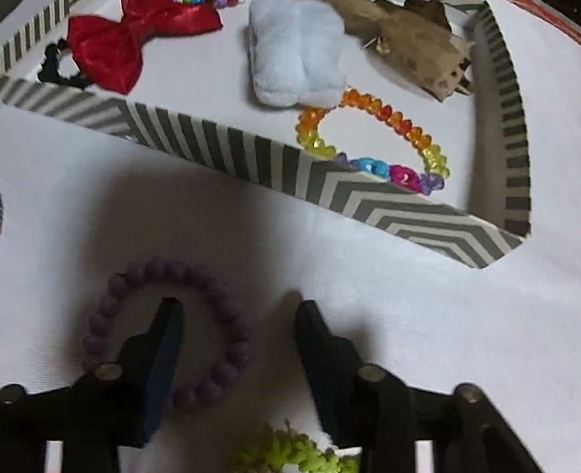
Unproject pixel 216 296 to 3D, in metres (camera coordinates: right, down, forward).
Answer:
(-0.029, 0.024, 0.130)

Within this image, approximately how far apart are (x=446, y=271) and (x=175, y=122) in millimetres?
135

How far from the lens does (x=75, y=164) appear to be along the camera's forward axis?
0.500ft

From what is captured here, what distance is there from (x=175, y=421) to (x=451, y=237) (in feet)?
0.432

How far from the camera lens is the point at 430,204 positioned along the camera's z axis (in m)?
0.116

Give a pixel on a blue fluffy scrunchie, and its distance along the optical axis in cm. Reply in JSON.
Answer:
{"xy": [298, 58], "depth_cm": 13.7}

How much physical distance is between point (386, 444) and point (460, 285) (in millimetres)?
104

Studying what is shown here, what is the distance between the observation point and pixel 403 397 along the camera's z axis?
0.073m

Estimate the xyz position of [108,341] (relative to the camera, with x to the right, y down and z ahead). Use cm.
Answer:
(-7.3, 4.5, 12.0)

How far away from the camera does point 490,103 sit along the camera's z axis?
17.5 cm

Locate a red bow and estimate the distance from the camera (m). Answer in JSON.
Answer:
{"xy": [135, 31], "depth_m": 0.171}

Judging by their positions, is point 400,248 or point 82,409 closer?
point 82,409

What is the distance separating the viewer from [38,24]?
168mm

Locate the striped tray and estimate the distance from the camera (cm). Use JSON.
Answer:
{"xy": [229, 152], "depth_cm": 13.6}

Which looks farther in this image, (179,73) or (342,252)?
(179,73)

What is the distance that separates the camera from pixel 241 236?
14.4cm

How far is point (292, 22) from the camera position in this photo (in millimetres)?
142

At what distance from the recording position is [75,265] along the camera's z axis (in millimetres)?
132

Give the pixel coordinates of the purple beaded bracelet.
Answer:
(212,291)

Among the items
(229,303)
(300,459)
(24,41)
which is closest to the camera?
(300,459)
